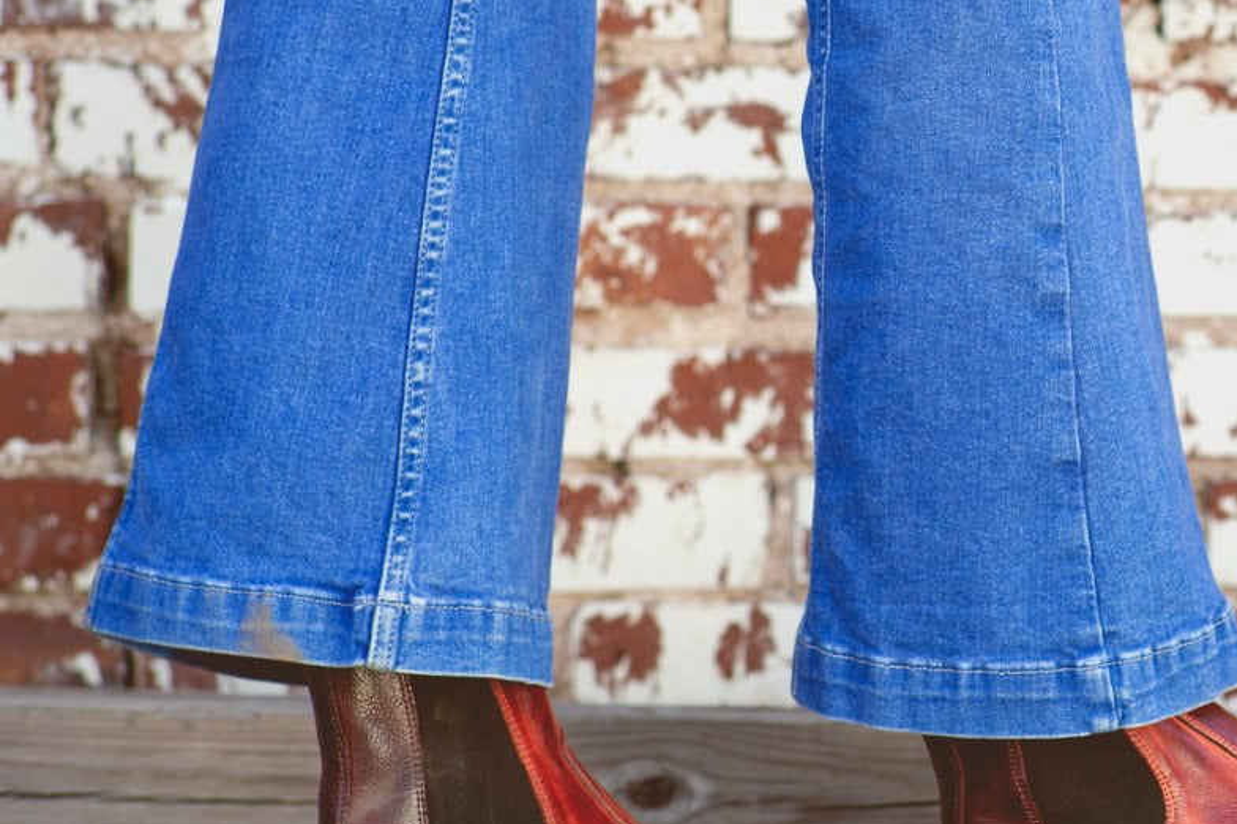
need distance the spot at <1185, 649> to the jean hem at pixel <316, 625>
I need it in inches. Roughly 14 in.
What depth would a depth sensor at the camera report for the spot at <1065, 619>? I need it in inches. Roughly 41 in.
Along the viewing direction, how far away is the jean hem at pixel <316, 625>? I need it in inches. Roughly 41 in.
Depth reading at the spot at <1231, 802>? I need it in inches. Roughly 43 in.
